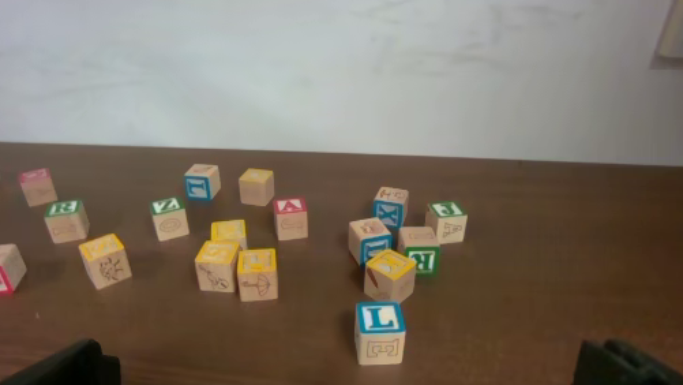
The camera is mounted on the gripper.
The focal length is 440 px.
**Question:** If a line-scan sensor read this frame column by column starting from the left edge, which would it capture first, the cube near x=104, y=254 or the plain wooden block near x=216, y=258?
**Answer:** the cube

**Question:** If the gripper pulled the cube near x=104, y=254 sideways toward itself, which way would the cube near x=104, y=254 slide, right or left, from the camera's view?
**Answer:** right

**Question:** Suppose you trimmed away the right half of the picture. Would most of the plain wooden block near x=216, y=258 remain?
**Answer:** yes

